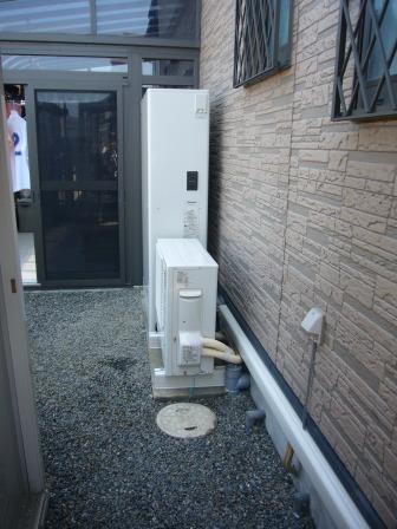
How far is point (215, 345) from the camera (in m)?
2.549
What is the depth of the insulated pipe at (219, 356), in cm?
261.6
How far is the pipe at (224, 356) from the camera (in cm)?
261.6
